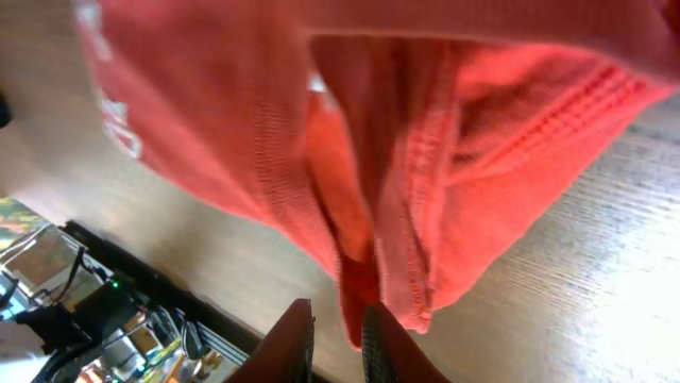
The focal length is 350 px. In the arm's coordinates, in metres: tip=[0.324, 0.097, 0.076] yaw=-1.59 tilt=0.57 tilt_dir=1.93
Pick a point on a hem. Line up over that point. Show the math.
Hem: at (426, 192)
Spot straight below the gripper: (423, 189)
Offset right in the picture ≈ 0.001 m
Offset up in the picture ≈ -0.001 m
Picture right, in the arm's axes = (cos(yaw), sin(yaw)) = (cos(-1.59), sin(-1.59)) = (-0.019, -1.000)
Picture up, in the arm's axes = (-sin(yaw), cos(yaw)) = (1.000, -0.019)
Move = offset right × picture right + offset up × picture up = 0.001 × (-0.019, -1.000) + (-0.001) × (1.000, -0.019) = (-0.001, -0.001) m
Target = tip + move = (0.324, 0.097) + (-0.001, -0.001) = (0.323, 0.096) m
Length of the move = √((-0.001)² + (-0.001)²) = 0.001 m
Lined up before the move (within 0.02 m)? 0.001 < 0.02, so yes
